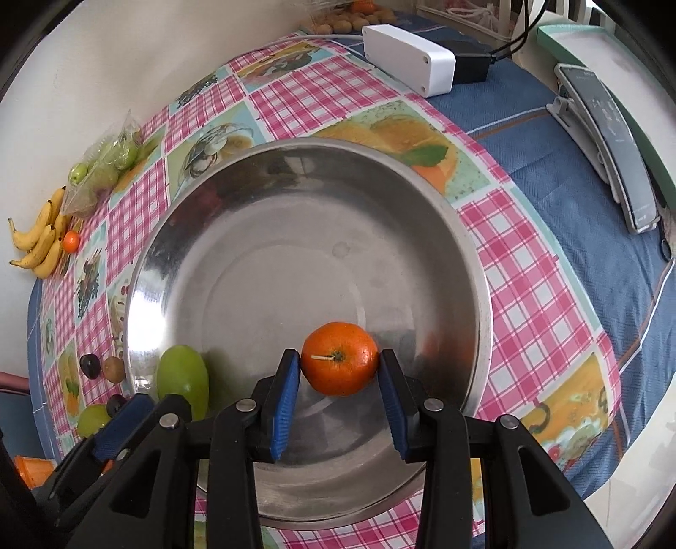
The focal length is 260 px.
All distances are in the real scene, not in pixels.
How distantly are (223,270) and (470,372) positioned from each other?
165mm

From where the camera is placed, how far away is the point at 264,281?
6.45 inches

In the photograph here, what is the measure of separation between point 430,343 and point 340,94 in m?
0.23

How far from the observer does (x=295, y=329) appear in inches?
5.99

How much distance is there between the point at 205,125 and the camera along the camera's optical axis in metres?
0.23

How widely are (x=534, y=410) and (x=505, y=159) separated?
0.17 m

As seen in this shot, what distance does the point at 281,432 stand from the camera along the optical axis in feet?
0.24

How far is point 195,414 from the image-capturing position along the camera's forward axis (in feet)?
0.43

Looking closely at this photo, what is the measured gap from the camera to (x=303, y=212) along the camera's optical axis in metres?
0.17

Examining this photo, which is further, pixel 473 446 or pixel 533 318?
pixel 533 318

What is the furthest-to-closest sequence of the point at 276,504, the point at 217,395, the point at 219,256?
the point at 219,256 → the point at 217,395 → the point at 276,504

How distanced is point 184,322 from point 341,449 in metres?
0.14

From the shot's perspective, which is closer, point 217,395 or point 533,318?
point 533,318

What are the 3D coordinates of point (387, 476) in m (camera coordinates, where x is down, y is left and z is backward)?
(0.089, -0.024, -0.100)

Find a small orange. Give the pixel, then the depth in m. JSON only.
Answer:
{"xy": [340, 364], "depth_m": 0.111}

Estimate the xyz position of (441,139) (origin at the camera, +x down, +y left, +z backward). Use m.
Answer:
(-0.114, -0.079, -0.161)

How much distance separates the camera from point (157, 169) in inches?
9.21

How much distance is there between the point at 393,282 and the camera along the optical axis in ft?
0.47
